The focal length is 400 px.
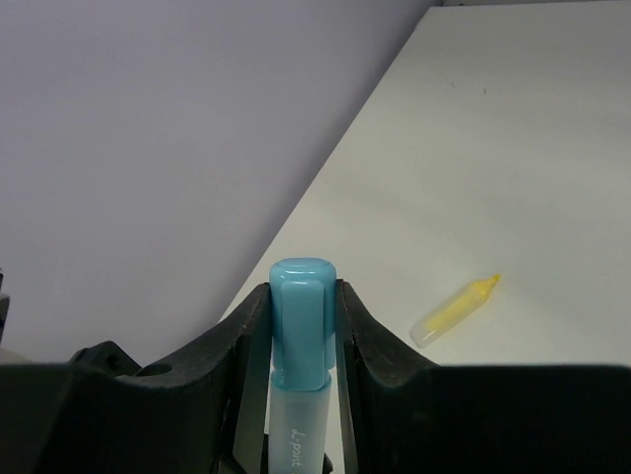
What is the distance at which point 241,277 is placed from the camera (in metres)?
0.642

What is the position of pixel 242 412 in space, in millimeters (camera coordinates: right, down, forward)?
(-15, 37, 83)

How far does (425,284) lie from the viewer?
0.429 m

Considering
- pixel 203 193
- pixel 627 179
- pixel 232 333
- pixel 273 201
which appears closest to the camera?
pixel 232 333

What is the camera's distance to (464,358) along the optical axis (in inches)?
14.66

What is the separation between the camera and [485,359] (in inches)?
14.20

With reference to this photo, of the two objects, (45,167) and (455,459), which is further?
(45,167)

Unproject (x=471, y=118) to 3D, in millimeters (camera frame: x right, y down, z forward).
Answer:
(189, -143, 485)

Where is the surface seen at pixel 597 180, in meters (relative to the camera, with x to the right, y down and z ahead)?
(0.261, -0.052, 0.367)

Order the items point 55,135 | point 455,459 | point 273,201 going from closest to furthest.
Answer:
1. point 455,459
2. point 55,135
3. point 273,201

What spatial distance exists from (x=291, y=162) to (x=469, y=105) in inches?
10.18

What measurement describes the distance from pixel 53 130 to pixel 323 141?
0.354 metres

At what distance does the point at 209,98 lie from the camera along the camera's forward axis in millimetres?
504

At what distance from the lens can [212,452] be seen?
65 mm

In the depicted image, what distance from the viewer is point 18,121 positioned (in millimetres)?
407

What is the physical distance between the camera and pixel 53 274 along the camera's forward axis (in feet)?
1.586

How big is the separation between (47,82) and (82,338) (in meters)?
0.323

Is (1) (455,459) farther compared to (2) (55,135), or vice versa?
(2) (55,135)

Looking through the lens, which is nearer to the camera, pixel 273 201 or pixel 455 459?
pixel 455 459

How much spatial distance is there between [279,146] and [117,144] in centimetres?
21.5

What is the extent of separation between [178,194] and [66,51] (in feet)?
0.638

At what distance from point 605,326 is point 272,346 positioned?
308 mm

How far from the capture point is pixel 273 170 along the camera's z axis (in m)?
0.597
